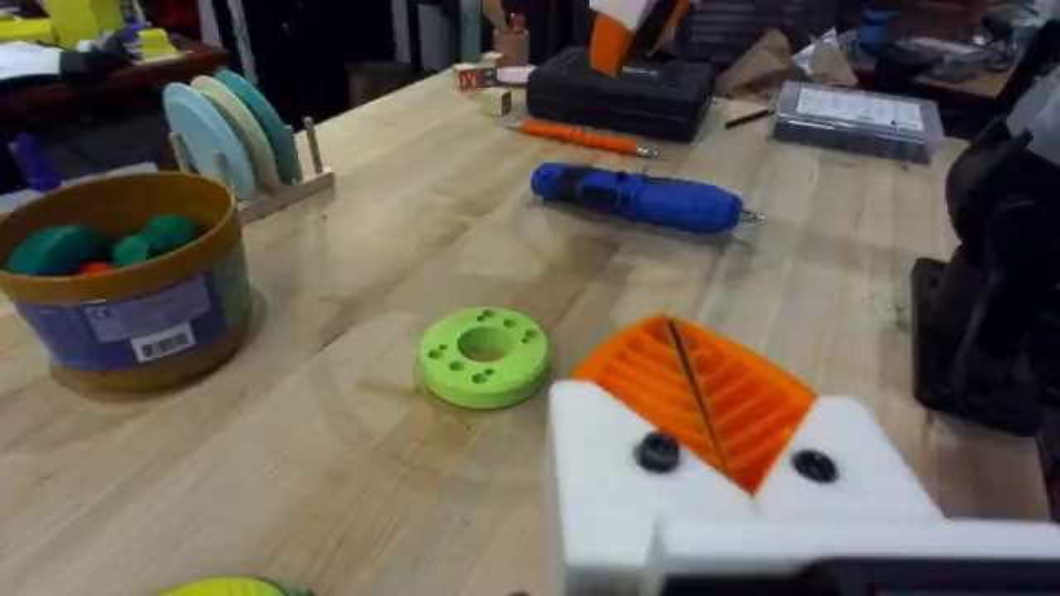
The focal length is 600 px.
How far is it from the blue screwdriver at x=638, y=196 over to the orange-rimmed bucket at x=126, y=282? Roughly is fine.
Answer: roughly 421 mm
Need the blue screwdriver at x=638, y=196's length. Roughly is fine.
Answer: roughly 209 mm
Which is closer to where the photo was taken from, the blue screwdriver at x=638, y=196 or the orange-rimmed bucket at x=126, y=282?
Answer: the orange-rimmed bucket
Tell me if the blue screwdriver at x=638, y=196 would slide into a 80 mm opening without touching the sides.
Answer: yes
